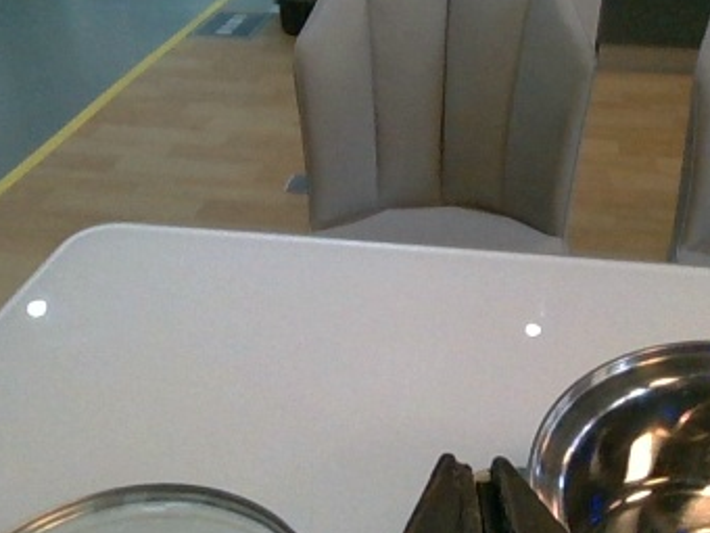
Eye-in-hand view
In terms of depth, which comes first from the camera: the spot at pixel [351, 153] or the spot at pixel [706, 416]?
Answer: the spot at pixel [706, 416]
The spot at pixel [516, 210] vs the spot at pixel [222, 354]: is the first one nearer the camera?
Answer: no
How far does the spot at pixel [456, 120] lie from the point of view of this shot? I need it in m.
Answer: 1.47 m
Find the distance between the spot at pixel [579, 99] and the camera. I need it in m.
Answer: 1.31 m
